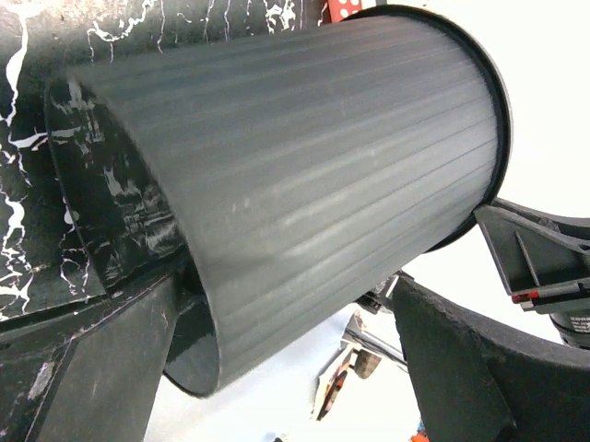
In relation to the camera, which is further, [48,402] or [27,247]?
[27,247]

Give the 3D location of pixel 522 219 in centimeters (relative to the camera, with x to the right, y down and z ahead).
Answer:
(19.1, -0.3, 29.1)

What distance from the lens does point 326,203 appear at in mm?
158

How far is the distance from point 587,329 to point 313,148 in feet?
0.992

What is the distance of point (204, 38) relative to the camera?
0.294 m

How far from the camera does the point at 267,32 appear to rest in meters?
0.345

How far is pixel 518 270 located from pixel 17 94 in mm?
386

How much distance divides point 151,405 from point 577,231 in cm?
34.4

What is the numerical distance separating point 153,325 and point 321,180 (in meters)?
0.087

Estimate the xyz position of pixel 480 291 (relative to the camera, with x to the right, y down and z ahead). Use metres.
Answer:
(0.425, 0.150, 0.791)

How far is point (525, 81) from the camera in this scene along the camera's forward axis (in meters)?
0.693

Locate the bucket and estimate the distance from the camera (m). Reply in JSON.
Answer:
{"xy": [314, 165], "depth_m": 0.155}

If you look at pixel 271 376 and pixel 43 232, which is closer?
pixel 43 232

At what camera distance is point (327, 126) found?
0.163 metres

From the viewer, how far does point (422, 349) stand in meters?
0.113

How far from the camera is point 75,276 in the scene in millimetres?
283

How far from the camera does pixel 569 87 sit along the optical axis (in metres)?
0.657

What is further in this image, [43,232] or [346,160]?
[43,232]
